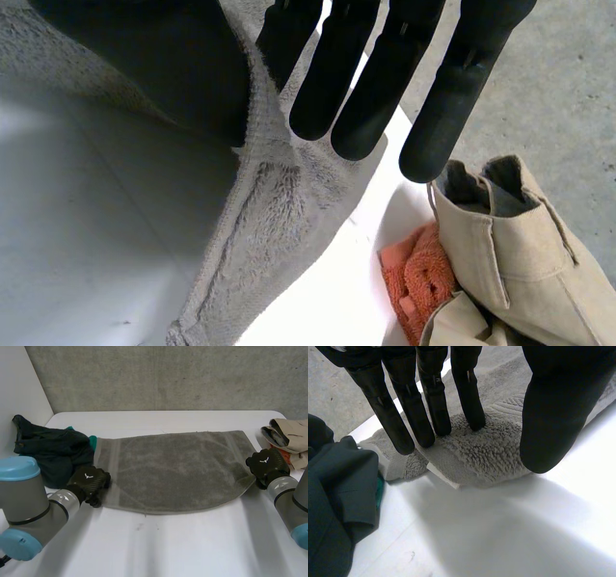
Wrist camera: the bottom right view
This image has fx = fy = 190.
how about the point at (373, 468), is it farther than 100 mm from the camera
Yep
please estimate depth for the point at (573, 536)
About 10.4 cm
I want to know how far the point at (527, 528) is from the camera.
About 11.8 cm
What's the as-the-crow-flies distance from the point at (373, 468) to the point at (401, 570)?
About 12.3 cm
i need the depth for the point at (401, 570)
About 13.6 cm
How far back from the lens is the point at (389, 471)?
About 22.3 cm
